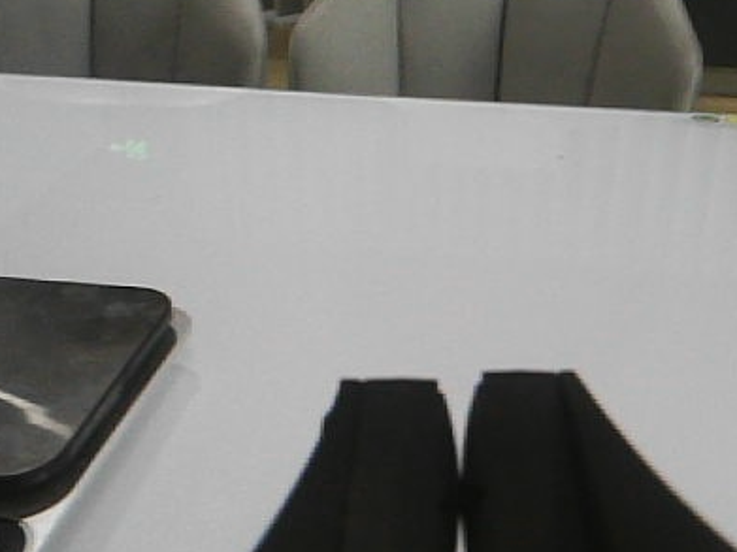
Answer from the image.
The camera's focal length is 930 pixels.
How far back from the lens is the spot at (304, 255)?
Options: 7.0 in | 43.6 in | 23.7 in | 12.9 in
23.7 in

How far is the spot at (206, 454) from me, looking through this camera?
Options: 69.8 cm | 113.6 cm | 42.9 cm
42.9 cm

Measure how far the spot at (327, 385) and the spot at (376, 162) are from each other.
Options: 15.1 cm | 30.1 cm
30.1 cm

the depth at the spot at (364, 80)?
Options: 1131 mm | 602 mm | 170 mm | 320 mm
1131 mm

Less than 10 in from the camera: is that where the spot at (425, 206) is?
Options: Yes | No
No

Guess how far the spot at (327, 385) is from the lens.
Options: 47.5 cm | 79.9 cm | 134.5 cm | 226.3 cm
47.5 cm

